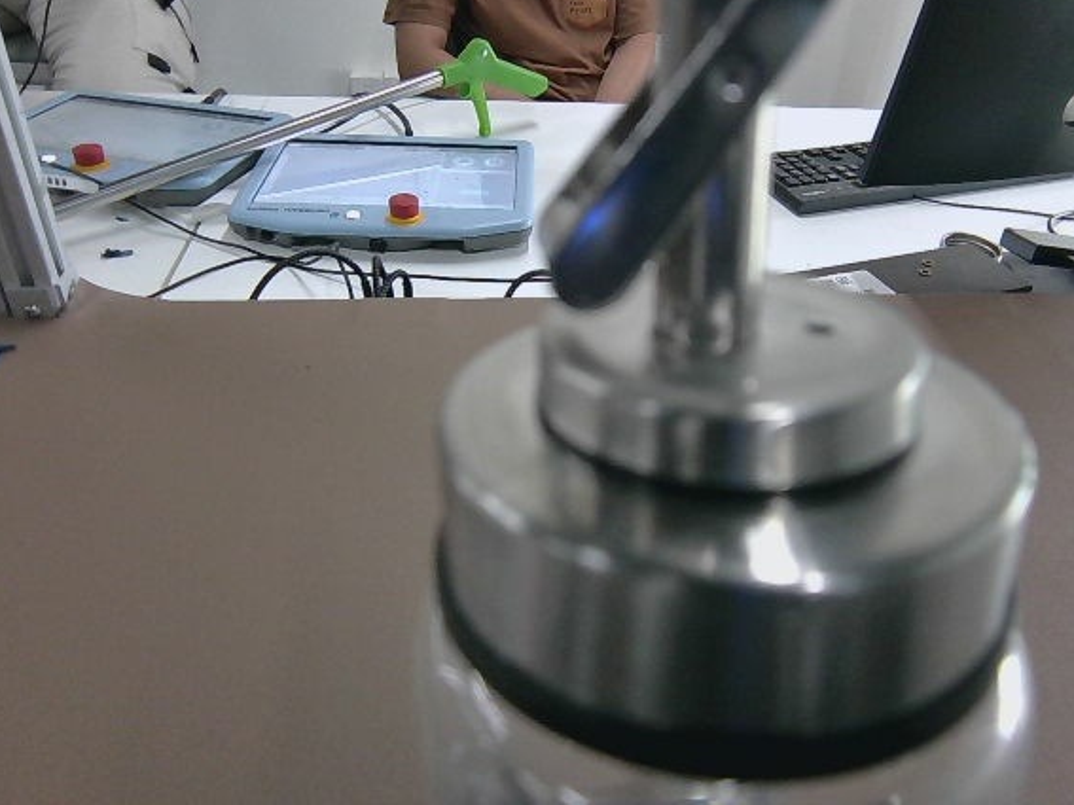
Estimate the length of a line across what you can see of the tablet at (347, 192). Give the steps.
True size ≈ 29.0 cm
Edges: (240, 190), (531, 196)
Size in the image = √((531 − 240)² + (196 − 190)²) = 291 px
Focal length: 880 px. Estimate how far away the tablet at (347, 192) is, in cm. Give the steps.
Distance = focal length × true size ÷ size in the image = 880 × 29.0 ÷ 291 = 87.7 cm
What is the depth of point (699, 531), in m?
0.161
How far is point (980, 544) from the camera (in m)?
0.182
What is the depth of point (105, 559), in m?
0.405
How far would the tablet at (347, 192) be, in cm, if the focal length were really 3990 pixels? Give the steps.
Distance = focal length × true size ÷ size in the image = 3990 × 29.0 ÷ 291 = 397.6 cm
